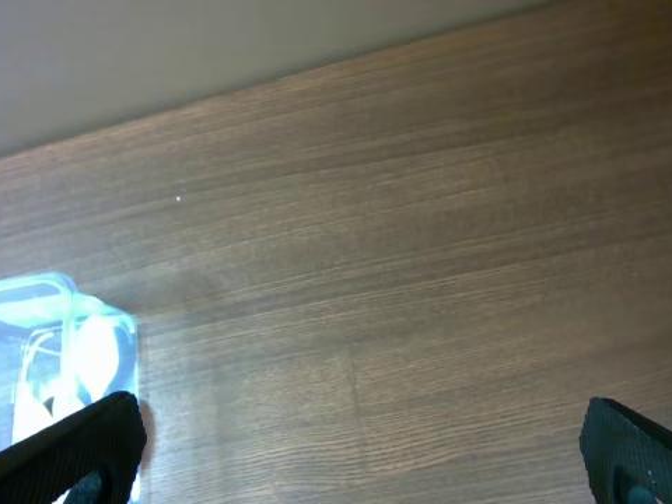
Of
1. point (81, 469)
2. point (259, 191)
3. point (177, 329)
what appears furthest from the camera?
point (259, 191)

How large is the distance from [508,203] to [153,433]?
0.361 meters

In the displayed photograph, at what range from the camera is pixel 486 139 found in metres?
0.415

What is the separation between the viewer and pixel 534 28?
0.443 metres

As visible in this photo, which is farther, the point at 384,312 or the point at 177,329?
the point at 177,329

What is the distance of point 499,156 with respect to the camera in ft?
1.339

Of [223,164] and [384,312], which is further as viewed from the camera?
[223,164]

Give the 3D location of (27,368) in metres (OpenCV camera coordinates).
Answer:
(-0.274, 0.104, 0.417)

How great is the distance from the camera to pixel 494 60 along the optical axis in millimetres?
439

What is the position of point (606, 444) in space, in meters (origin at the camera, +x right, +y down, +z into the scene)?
(0.051, 0.037, 0.083)

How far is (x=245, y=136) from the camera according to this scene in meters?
0.458

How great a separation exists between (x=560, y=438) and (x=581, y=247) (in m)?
0.155

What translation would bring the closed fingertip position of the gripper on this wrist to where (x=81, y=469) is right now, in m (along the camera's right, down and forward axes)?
(-0.048, 0.002, -0.017)

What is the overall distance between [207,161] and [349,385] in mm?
256

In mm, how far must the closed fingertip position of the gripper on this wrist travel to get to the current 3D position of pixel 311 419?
291

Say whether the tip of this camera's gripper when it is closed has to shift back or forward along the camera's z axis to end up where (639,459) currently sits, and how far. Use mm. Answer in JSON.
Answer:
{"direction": "back", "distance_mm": 22}

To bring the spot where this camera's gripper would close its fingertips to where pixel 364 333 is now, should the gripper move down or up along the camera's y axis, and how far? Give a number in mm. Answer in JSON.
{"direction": "down", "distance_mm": 34}

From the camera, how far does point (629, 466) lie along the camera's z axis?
76 mm

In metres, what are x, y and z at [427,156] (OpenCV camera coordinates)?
(0.086, -0.090, 0.419)

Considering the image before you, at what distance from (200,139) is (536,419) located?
1.307 ft

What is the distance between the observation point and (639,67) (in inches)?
16.21

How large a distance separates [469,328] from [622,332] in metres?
0.119

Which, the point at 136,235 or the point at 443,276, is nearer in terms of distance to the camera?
the point at 443,276

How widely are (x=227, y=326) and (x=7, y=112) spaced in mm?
305

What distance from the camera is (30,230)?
1.527 feet

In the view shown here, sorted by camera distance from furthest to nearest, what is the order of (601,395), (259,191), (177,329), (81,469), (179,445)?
(259,191), (177,329), (179,445), (601,395), (81,469)

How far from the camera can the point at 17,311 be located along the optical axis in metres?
0.382
